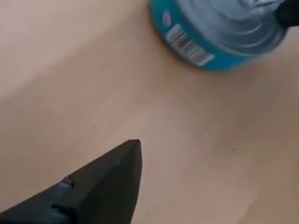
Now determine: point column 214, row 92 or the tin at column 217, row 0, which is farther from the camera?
The farther one is point column 214, row 92.

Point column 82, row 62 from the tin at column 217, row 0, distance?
Best guess: 82 mm.

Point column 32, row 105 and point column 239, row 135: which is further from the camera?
I think point column 239, row 135.

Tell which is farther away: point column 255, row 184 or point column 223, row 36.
Point column 255, row 184, I'd say.

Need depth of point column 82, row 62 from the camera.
Approximately 170 mm.

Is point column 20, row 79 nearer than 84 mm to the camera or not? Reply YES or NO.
NO.

